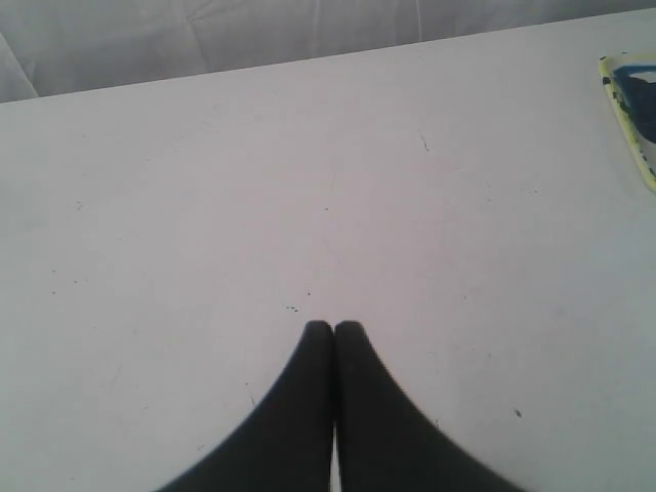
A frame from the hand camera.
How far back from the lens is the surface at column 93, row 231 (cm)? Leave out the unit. 42.6
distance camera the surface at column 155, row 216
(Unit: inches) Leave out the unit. 16.9
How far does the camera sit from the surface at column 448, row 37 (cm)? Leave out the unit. 72.9
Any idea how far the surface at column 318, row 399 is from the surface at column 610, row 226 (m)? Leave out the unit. 0.326
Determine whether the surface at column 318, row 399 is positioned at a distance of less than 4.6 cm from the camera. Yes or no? no
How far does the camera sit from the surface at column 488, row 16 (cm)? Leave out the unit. 71.4
